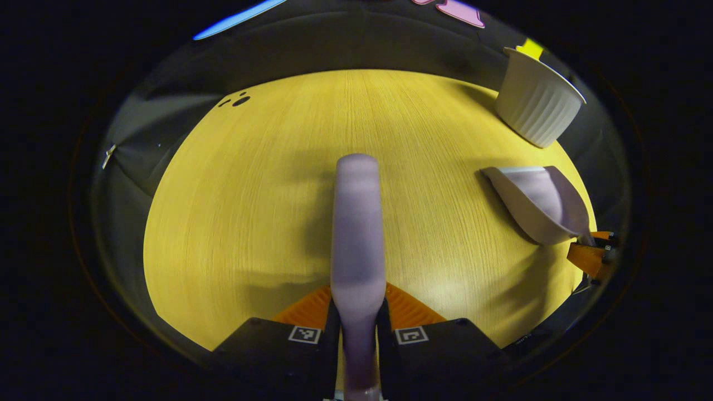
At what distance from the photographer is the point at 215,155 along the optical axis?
9.51 inches

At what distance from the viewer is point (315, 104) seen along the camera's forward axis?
28.3 centimetres

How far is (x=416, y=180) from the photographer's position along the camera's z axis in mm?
197

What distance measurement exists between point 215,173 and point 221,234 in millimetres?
126

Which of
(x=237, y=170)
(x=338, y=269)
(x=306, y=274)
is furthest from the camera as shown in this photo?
(x=237, y=170)

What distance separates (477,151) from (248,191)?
33.6cm

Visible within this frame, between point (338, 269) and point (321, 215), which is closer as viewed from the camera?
point (338, 269)

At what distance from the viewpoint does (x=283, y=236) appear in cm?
17.3

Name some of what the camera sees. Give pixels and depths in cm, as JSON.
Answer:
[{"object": "yellow wood-grain tabletop", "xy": [256, 222], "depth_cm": 18.0}]

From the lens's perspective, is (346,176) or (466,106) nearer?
(346,176)

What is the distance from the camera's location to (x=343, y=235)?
0.390 feet

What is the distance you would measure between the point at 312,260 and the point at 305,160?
142 mm

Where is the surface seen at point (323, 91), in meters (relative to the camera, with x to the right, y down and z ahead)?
(-0.072, -0.282, 0.311)

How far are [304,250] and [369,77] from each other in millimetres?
464

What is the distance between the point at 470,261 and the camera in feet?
0.49

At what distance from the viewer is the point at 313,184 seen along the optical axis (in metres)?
0.20

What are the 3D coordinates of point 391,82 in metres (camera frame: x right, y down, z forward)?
(0.085, -0.333, 0.325)

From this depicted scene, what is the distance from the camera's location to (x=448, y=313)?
12.8 centimetres
